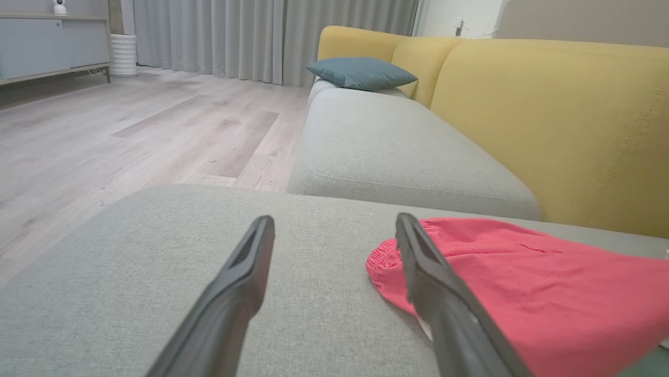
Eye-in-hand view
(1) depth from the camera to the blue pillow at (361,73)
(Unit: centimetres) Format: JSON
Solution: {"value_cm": 165.5}
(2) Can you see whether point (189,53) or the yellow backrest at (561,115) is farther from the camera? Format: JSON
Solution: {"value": "point (189,53)"}
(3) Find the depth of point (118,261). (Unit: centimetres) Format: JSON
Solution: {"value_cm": 29.4}
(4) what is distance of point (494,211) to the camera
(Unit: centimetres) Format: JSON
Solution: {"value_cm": 65.4}
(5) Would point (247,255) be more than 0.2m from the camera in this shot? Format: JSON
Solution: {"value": false}
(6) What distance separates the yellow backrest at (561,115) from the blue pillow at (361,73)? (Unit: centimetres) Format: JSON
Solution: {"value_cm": 110.8}
